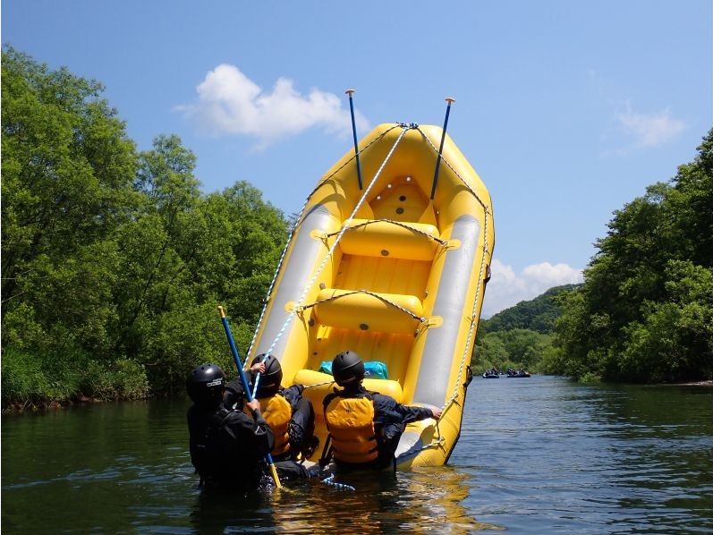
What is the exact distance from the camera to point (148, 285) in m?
22.5

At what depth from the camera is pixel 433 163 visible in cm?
805

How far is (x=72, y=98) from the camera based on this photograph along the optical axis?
22036 millimetres

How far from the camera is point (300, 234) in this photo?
7.45 meters

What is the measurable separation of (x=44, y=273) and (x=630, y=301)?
27.0 m

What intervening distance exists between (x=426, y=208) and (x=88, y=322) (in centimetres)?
1273

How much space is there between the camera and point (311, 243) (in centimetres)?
731

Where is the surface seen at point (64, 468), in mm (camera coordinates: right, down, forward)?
(-2639, 1817, 6755)

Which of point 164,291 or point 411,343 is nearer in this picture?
point 411,343

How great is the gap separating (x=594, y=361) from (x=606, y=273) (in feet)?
14.9

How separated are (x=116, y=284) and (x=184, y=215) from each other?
4.53 metres

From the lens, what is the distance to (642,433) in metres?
8.91

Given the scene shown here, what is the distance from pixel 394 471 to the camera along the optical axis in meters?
5.40

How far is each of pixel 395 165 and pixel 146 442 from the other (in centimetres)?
446

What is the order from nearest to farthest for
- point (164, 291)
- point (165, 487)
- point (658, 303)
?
1. point (165, 487)
2. point (164, 291)
3. point (658, 303)

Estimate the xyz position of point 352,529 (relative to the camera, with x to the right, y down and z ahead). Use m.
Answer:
(-0.02, 1.38, 3.94)

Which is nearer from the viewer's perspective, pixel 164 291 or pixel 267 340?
pixel 267 340

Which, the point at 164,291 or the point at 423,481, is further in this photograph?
the point at 164,291

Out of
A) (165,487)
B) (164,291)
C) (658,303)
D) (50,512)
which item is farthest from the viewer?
(658,303)

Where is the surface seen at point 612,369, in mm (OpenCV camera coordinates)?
(11546, 4582, 33681)

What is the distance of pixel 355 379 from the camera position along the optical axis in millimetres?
5188

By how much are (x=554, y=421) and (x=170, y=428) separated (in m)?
5.72

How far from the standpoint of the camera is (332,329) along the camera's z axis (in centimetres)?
731
